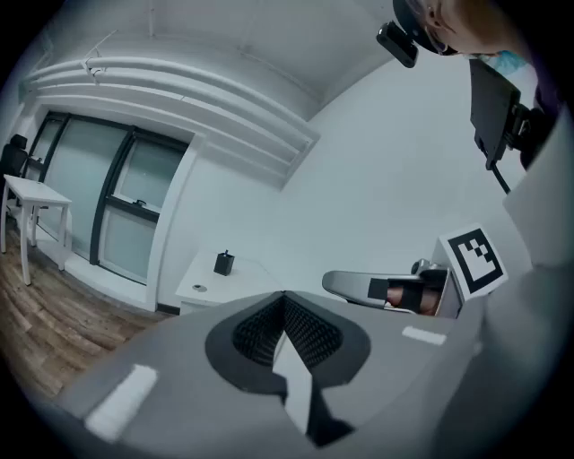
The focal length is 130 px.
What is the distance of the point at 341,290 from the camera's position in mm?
133

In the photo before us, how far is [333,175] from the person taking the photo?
2.654 feet

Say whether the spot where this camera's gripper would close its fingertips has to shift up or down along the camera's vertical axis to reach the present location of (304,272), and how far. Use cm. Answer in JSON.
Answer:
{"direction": "down", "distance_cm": 21.0}

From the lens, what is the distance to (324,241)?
727mm

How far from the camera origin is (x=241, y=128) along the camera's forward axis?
43.43 inches

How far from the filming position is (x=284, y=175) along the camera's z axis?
4.689ft

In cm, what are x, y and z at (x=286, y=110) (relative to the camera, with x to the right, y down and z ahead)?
(0.4, -89.0, 83.5)

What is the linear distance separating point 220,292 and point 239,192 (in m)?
0.930

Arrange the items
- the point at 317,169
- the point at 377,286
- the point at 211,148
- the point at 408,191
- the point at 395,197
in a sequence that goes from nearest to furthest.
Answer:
the point at 377,286, the point at 408,191, the point at 395,197, the point at 317,169, the point at 211,148

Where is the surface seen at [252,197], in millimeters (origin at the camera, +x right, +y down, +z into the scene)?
(-326, -295, 1277)

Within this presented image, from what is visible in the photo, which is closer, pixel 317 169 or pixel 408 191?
pixel 408 191

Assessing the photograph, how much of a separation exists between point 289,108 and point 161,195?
5.569ft

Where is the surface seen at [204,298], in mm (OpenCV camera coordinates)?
(-319, 281, 451)

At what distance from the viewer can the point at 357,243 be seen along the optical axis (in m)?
0.555

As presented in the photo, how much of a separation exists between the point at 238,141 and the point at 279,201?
29.30 inches

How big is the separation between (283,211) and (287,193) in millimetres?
190

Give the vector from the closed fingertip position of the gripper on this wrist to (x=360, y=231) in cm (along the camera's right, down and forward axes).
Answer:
(32.2, -3.6, 44.9)

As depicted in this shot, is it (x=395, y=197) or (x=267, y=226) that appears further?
(x=267, y=226)

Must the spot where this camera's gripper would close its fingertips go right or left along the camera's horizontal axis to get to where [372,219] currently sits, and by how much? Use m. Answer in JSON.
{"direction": "right", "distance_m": 0.361}

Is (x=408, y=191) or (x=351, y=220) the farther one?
(x=351, y=220)

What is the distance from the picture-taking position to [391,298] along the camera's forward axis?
0.103 metres

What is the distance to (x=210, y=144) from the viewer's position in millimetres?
1052

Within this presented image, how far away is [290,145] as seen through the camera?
1260mm

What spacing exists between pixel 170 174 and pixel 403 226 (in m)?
1.865

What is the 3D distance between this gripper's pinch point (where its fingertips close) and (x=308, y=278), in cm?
67.9

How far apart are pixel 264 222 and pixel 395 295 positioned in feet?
4.240

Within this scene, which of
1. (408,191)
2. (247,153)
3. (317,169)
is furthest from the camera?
(247,153)
